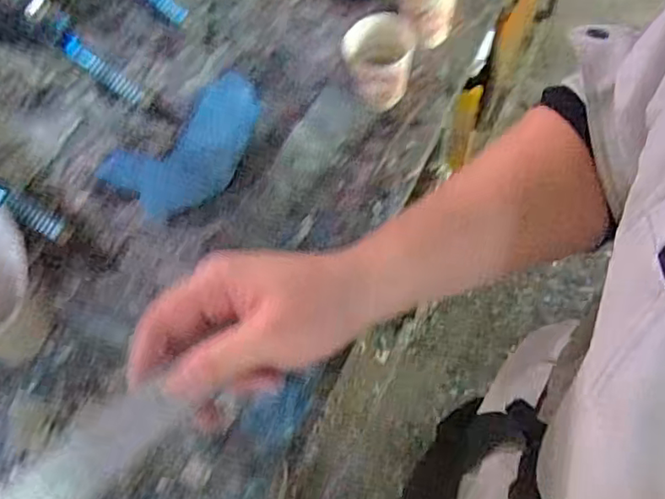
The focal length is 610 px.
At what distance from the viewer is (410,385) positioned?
1.50 metres

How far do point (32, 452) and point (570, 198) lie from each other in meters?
0.51

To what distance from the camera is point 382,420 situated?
4.853 feet

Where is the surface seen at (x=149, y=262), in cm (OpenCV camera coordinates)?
(-18.4, 1.4, 62.3)

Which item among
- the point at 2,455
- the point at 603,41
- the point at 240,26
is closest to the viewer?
the point at 603,41

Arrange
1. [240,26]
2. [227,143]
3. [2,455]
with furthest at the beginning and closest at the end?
[240,26] → [227,143] → [2,455]

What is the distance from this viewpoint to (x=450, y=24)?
2.309 feet

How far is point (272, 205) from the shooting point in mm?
636

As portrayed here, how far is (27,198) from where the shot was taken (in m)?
0.59

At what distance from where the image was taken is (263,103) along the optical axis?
0.68 meters

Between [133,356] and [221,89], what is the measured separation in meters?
0.40

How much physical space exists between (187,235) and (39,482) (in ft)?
1.17

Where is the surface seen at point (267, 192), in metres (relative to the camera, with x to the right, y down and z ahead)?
(-0.067, -0.058, 0.637)

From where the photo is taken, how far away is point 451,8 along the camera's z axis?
677 millimetres

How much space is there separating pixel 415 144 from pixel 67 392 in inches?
17.53

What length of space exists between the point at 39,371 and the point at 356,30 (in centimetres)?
46.3

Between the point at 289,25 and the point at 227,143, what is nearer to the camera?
the point at 227,143

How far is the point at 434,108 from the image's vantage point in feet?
2.31

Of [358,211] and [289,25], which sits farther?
[289,25]

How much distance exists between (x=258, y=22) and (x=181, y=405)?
0.58m

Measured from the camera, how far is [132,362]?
33.8 cm

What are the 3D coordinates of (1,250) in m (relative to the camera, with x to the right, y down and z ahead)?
(-0.283, 0.002, 0.532)
